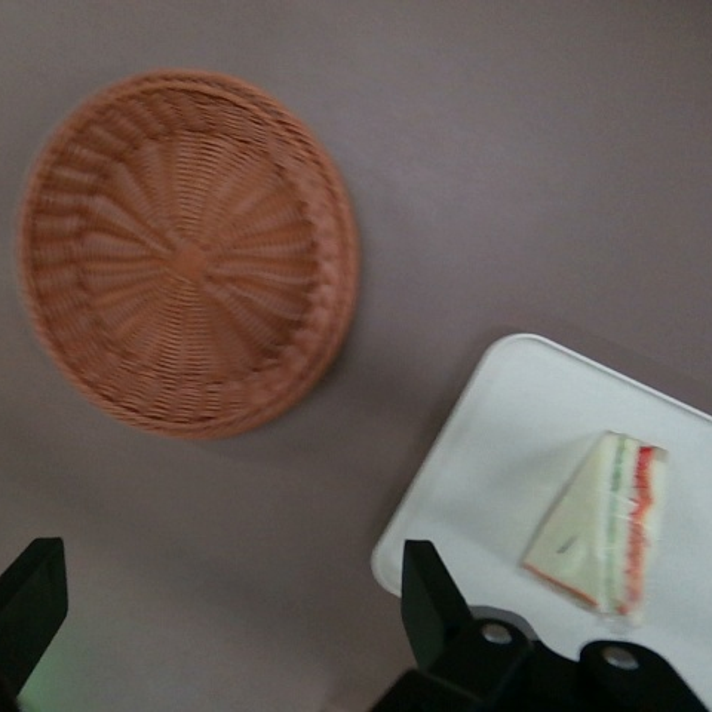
**Question:** Is the tray at column 493, row 475 left or right of the robot hand? Answer in a sentence.
**Answer:** With the gripper as reference, the tray at column 493, row 475 sits to the right.

**Question:** Moving forward 20 cm along where it's aimed, does the hand stay short of the tray at column 493, row 475? (yes/no)
**Answer:** Yes

